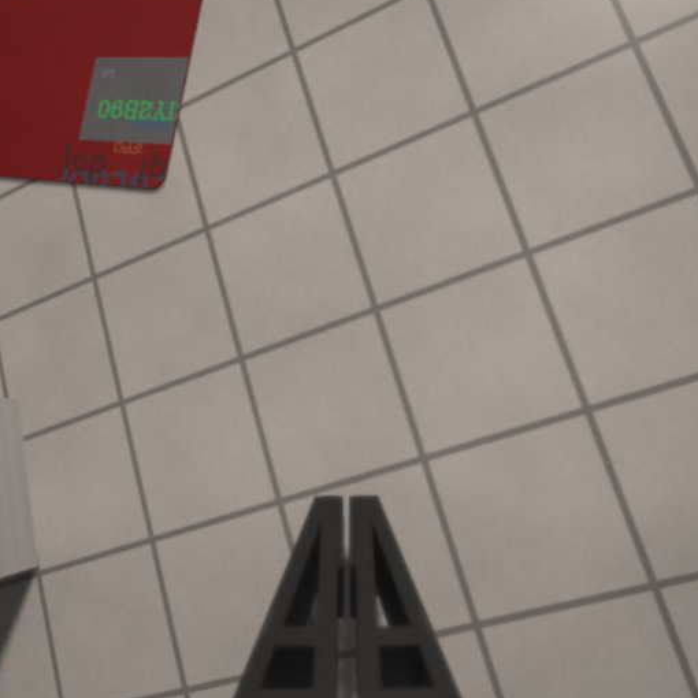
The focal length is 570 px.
Does the card at pixel (80, 74) fall at a range of less than 0.3 m from the camera? (Y/N)

Y

Estimate depth: the spot at (345, 374). No need to be exact.

0.11 m.

Say the depth of the spot at (455, 342). No need to be exact.

Looks like 0.11 m.

